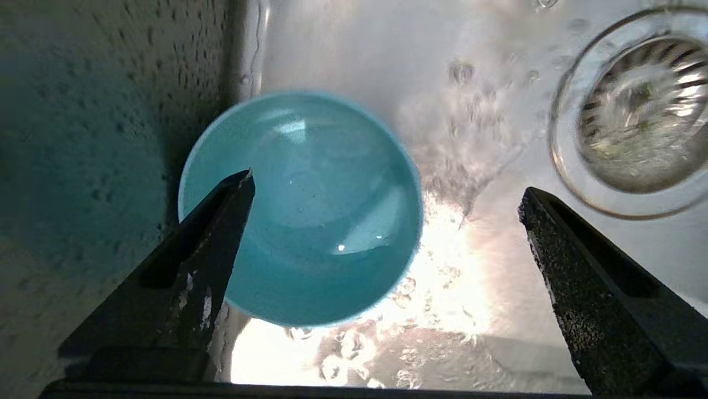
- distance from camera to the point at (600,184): 21.5 cm
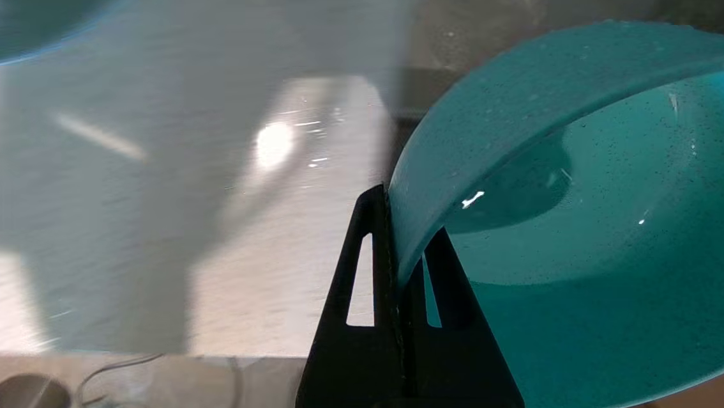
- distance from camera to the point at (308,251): 25.5 cm
